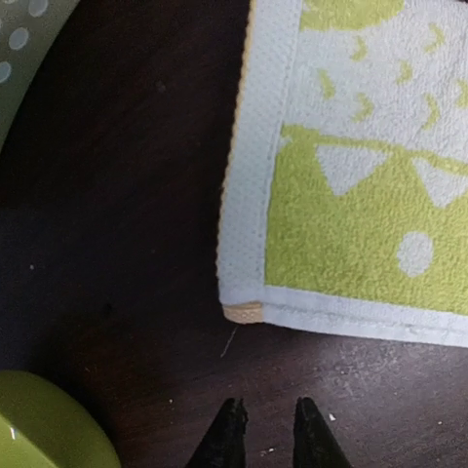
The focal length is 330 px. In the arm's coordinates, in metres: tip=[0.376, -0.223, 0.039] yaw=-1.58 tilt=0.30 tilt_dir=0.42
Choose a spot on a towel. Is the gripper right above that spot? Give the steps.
Towel: pixel (396, 204)
Spot straight below the gripper: (277, 365)
Error right in the picture: about 0.040 m
Error up in the picture: about 0.064 m
Picture right, in the arm's axes = (cos(yaw), sin(yaw)) = (cos(-1.58), sin(-1.58)) = (-0.009, -1.000)
Picture up, in the arm's axes = (-sin(yaw), cos(yaw)) = (1.000, -0.009)
Move = error right * picture right + error up * picture up = 0.040 * (-0.009, -1.000) + 0.064 * (1.000, -0.009) = (0.064, -0.041) m
Target = tip + move = (0.376, -0.223) + (0.064, -0.041) = (0.440, -0.264) m
Length of the move = sqrt(0.064^2 + (-0.041)^2) = 0.076 m
Lined up (within 0.02 m)? 0.076 >= 0.02, so no
